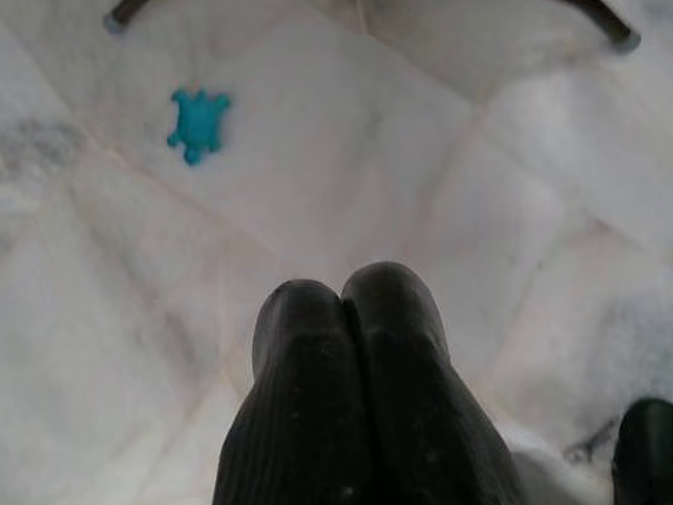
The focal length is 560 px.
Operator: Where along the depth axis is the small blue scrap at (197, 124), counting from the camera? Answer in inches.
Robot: 26.3 in
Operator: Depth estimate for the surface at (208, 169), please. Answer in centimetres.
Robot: 67.6 cm
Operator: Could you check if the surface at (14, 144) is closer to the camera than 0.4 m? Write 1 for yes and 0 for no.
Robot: 0
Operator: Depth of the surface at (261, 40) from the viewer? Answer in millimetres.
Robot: 696 mm
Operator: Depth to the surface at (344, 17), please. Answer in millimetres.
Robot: 698 mm
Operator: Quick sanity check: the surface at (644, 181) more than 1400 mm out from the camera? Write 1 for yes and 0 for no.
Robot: 0
